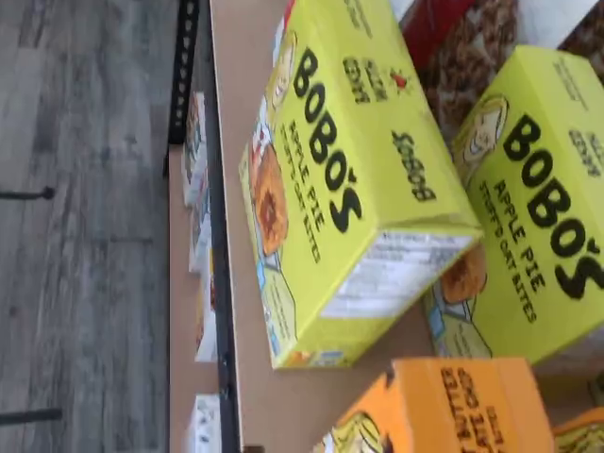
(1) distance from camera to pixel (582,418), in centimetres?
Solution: About 23.7 cm.
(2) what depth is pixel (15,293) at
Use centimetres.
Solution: About 105.7 cm.
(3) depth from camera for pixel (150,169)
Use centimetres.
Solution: About 129.6 cm.
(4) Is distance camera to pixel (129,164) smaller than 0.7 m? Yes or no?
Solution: No.
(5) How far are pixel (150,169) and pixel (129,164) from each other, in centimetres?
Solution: About 4.6 cm.
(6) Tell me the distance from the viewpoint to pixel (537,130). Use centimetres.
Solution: About 27.9 cm.
